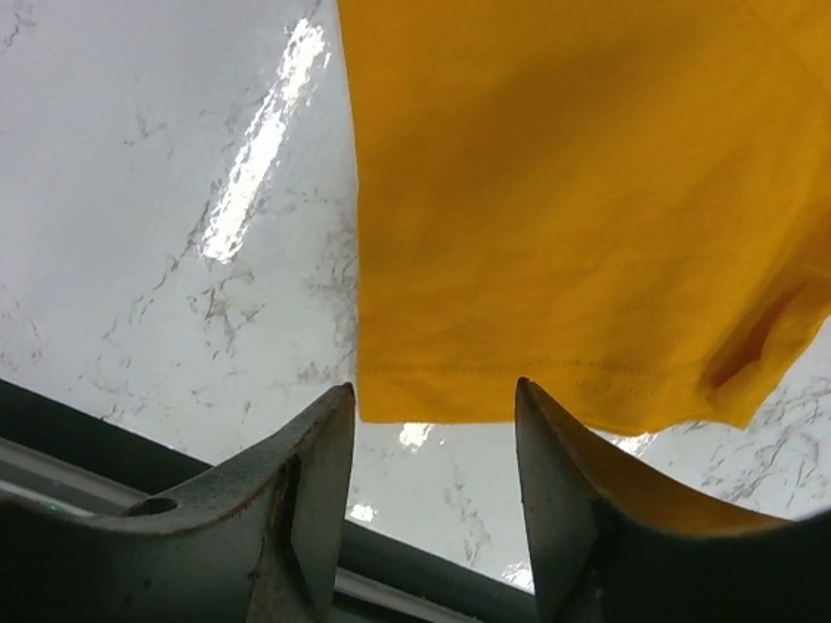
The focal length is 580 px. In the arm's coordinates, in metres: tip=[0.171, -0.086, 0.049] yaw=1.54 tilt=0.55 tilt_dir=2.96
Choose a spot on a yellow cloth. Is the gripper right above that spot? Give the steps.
Yellow cloth: pixel (628, 173)
Going straight down, the gripper lands at: (421, 340)
Error right in the picture ≈ 0.060 m
Error up in the picture ≈ 0.053 m
Picture right, in the arm's axes = (cos(yaw), sin(yaw)) = (cos(1.54), sin(1.54)) = (0.031, 1.000)
Picture up, in the arm's axes = (-sin(yaw), cos(yaw)) = (-1.000, 0.031)
Move = error right · picture right + error up · picture up = 0.060 · (0.031, 1.000) + 0.053 · (-1.000, 0.031) = (-0.051, 0.062) m
Target = tip + move = (0.171, -0.086) + (-0.051, 0.062) = (0.120, -0.024) m
Distance to move = √((-0.051)² + 0.062²) = 0.080 m
Lined up (within 0.02 m)? 0.080 ≥ 0.02, so no
